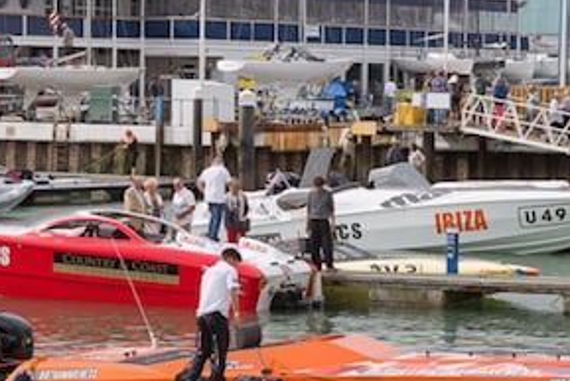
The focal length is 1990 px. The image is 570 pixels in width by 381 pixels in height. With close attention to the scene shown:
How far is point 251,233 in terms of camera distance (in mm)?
35552

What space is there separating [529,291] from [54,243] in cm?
718

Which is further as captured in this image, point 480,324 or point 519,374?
point 480,324

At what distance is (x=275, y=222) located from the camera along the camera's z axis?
35638mm

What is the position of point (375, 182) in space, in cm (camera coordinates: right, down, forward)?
(169, -15, 3716)

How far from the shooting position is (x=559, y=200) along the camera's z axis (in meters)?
36.4

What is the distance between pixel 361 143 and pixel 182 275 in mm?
26743

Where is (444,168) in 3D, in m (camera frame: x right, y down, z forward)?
(4.19, -0.57, 52.27)

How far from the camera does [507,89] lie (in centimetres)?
5641

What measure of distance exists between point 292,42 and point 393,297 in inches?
1845

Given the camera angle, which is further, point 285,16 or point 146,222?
point 285,16

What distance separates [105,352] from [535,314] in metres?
11.0

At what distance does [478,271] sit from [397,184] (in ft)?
17.3

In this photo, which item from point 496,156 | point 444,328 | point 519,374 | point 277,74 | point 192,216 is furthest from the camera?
point 277,74

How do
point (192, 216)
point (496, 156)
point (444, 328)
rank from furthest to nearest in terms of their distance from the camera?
1. point (496, 156)
2. point (192, 216)
3. point (444, 328)

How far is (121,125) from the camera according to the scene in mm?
59227

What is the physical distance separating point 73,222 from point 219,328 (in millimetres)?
12102

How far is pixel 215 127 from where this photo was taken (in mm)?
55425

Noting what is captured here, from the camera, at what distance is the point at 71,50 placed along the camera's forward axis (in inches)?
2831

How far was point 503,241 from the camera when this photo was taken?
1437 inches

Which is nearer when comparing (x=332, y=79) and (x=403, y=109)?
(x=403, y=109)

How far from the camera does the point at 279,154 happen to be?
5583 cm

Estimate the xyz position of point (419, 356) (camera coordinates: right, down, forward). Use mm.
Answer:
(1337, 1652, 19835)
